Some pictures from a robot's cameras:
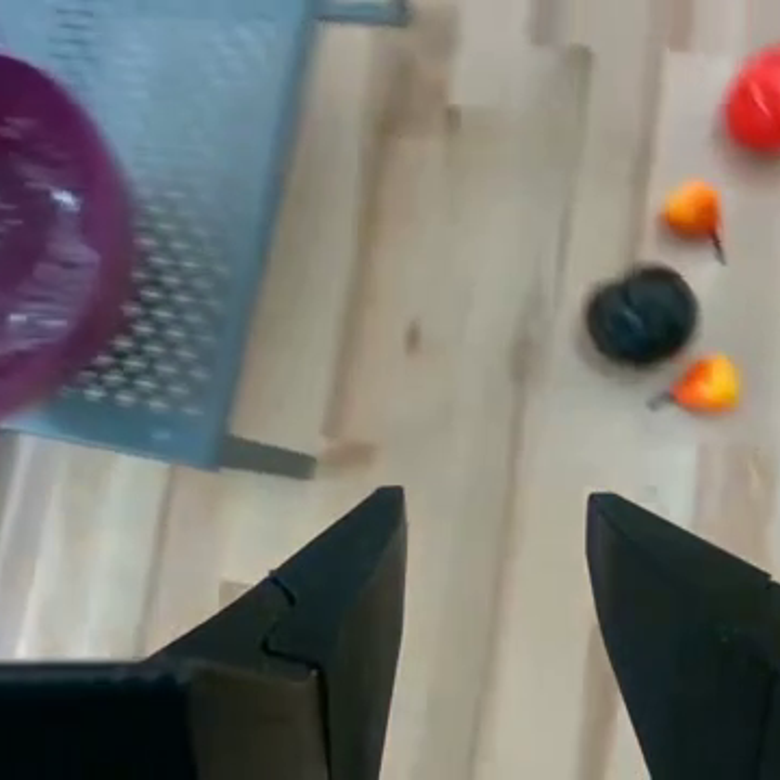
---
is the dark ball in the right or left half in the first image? Right
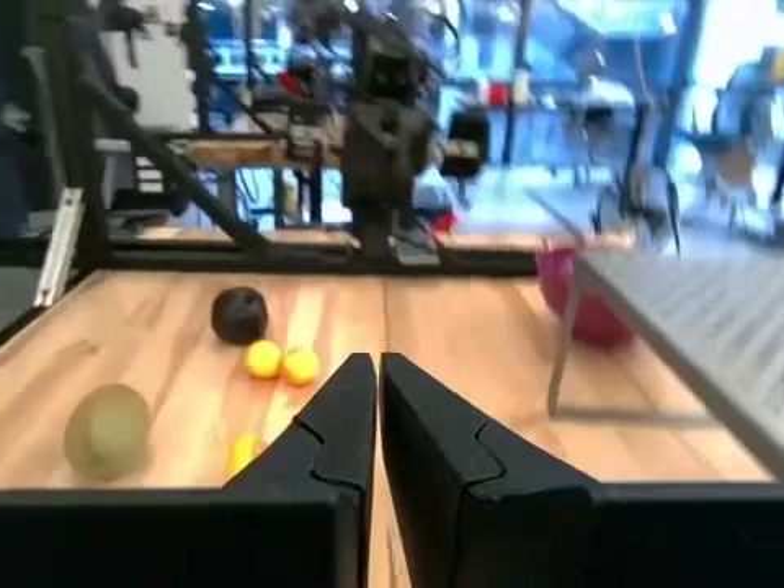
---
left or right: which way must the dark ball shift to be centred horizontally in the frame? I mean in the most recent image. Right
